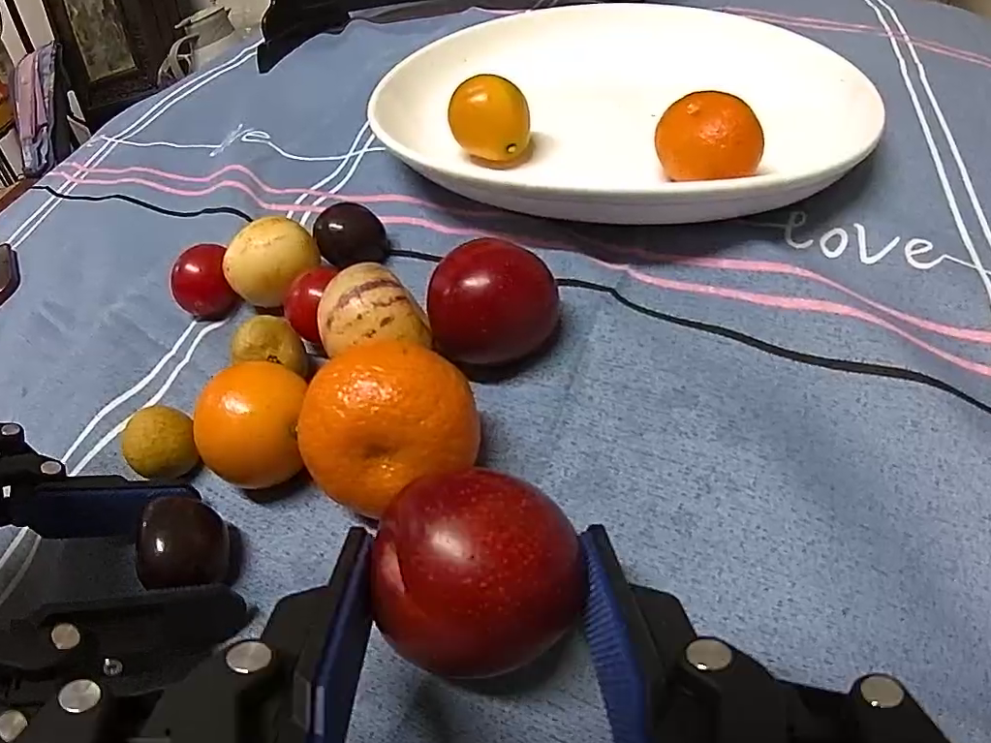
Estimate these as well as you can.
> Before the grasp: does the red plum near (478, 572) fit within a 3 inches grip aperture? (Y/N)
Y.
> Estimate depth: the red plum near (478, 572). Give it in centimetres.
Around 10 centimetres.
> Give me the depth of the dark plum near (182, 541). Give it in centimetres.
Around 14 centimetres.
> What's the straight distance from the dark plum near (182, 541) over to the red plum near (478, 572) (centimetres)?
Around 9 centimetres.
